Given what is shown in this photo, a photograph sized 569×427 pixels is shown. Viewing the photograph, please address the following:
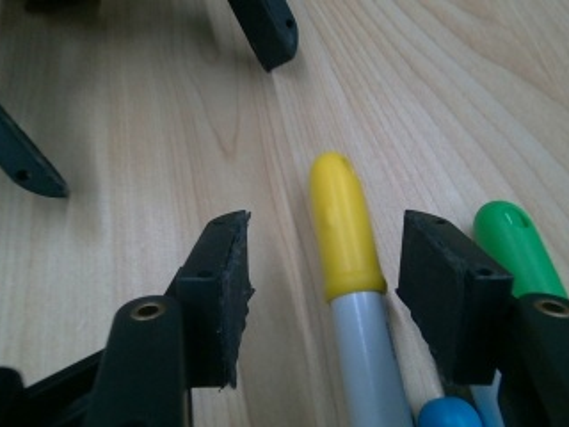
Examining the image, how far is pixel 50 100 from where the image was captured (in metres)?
0.152

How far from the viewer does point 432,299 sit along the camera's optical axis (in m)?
0.077

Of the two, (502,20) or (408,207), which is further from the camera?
(502,20)

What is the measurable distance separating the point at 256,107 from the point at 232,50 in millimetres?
34

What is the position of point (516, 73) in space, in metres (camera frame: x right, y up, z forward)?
(0.097, 0.058, 0.158)

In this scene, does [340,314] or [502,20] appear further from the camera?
[502,20]

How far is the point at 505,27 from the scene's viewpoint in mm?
172

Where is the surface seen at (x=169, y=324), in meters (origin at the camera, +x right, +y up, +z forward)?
(-0.018, -0.017, 0.060)

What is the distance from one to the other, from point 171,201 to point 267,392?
0.067 metres

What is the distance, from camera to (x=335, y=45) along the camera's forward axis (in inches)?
6.54

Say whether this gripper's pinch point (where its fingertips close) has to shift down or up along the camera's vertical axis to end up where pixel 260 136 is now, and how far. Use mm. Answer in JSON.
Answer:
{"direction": "up", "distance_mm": 35}

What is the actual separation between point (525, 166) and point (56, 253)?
16.1cm

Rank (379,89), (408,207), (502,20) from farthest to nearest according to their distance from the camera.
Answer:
(502,20)
(379,89)
(408,207)

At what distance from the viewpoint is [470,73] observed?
158 mm

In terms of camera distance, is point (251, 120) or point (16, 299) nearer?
point (16, 299)

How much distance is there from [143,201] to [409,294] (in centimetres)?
8.9

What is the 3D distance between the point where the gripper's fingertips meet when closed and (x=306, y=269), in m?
0.013

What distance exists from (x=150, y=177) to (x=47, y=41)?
90 mm

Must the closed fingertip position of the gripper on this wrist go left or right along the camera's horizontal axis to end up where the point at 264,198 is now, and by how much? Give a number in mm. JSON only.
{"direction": "left", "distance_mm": 18}

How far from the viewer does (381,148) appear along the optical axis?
5.51 inches

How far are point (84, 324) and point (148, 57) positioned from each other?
11.0cm

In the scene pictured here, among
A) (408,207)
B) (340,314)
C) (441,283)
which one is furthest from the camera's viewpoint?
(408,207)

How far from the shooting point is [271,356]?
0.106m

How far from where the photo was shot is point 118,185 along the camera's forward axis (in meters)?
0.133

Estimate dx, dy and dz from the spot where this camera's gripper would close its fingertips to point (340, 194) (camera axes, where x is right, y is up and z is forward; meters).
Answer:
(0.005, 0.012, 0.001)

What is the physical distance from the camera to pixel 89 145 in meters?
0.141

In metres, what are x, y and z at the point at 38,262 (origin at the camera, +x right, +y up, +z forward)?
(-0.076, -0.015, 0.120)
